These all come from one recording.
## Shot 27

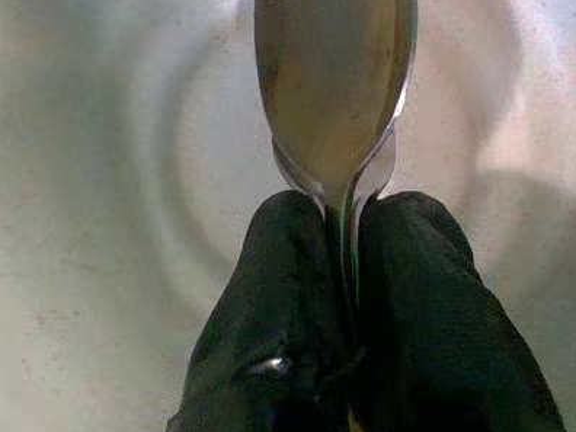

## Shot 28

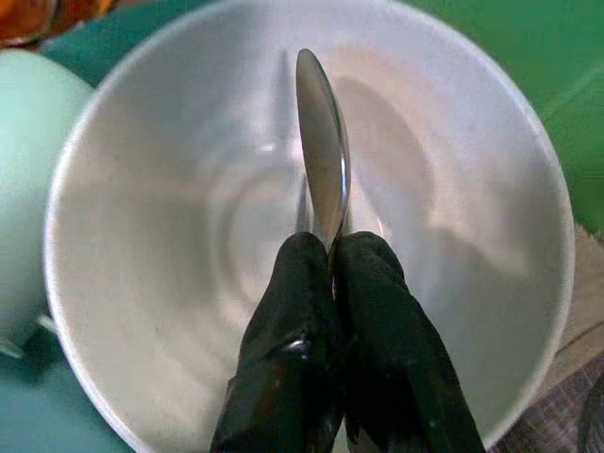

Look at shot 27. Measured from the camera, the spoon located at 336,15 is 102 millimetres away.
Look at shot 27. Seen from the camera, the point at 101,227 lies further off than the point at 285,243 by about 47 millimetres.
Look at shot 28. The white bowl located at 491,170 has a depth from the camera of 118 millimetres.
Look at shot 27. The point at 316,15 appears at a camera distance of 103 millimetres.
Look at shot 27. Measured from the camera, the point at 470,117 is 134 millimetres away.
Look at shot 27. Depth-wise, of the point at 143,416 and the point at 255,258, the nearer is the point at 255,258.
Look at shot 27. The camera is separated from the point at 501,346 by 65 millimetres.
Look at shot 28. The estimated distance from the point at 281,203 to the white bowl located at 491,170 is 79 millimetres.
